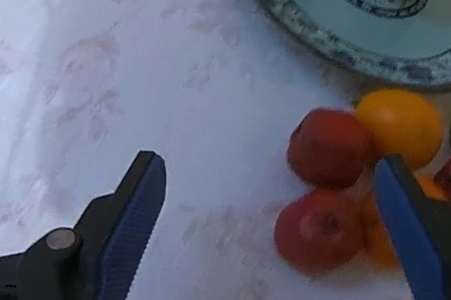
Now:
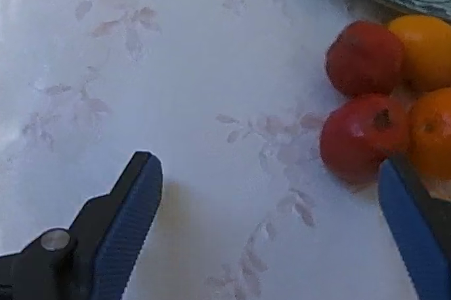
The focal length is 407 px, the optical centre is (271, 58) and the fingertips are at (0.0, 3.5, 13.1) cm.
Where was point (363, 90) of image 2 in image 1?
[323, 183]
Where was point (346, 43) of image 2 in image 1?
[307, 133]
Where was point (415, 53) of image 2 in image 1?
[384, 137]
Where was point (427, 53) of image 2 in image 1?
[397, 136]
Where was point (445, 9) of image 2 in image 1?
[431, 68]
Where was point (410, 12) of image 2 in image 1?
[385, 85]
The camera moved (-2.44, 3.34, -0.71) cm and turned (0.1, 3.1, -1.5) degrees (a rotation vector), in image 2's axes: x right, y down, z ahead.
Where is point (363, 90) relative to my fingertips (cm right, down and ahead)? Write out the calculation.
In image 1: (323, 183)
Lens distortion: small
With the camera's turn undone = (323, 183) rotated by (-0.1, -3.1, 1.5) degrees = (298, 184)
Disparity in y = 184 - 90 = 94 px
Pixels from centre = 184 - 58 = 126 px
Depth = (focal length * move down - pixels from centre * move ahead) / disparity = (407 * 3.34 - 126 * (-0.71)) / 94 = (1359.38 - (-89.46)) / 94 = 1448.84 / 94 = 15.4 cm
Right of the camera = (x - centre x) * depth / focal length = (363 - 271) * 15.4 / 407 = 3.5 cm
Down from the camera = (y - centre y) * depth / focal length = (90 - 58) * 15.4 / 407 = 1.2 cm
From the fingertips = (right, down, depth) - fingertips = (3.5, 1.2, 15.4) - (0.0, 3.5, 13.1) = (3.5, -2.3, 2.3) cm
Between the fingers? no
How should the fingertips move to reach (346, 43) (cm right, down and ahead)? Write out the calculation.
In image 1: (307, 133)
Lens distortion: small
With the camera's turn undone = (307, 133) rotated by (-0.1, -3.1, 1.5) degrees = (283, 134)
Disparity in y = 134 - 43 = 91 px
Pixels from centre = 134 - 58 = 76 px
Depth = (focal length * move down - pixels from centre * move ahead) / disparity = (407 * 3.34 - 76 * (-0.71)) / 91 = (1359.38 - (-53.96)) / 91 = 1413.34 / 91 = 15.5 cm
Right of the camera = (x - centre x) * depth / focal length = (346 - 271) * 15.5 / 407 = 2.9 cm
Down from the camera = (y - centre y) * depth / focal length = (43 - 58) * 15.5 / 407 = -0.6 cm
From the fingertips = (right, down, depth) - fingertips = (2.9, -0.6, 15.5) - (0.0, 3.5, 13.1) = (2.9, -4.1, 2.4) cm
Between the fingers? no
